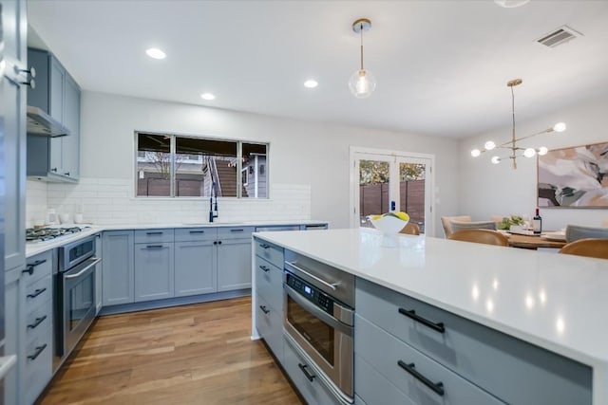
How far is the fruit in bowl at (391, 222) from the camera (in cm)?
165.3
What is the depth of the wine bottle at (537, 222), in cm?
329.3
